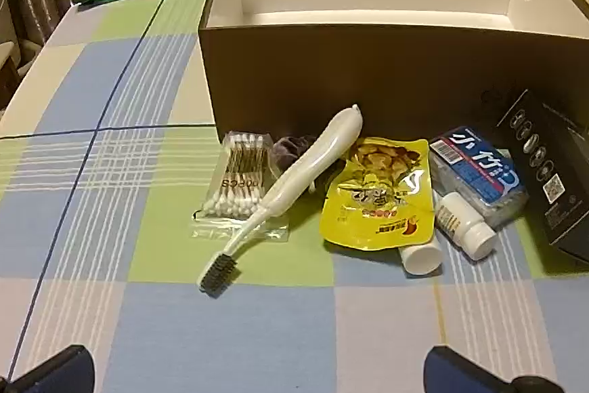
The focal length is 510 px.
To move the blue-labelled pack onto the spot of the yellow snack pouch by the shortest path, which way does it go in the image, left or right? left
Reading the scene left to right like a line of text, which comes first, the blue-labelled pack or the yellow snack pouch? the yellow snack pouch
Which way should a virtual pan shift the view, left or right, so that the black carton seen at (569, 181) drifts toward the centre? right
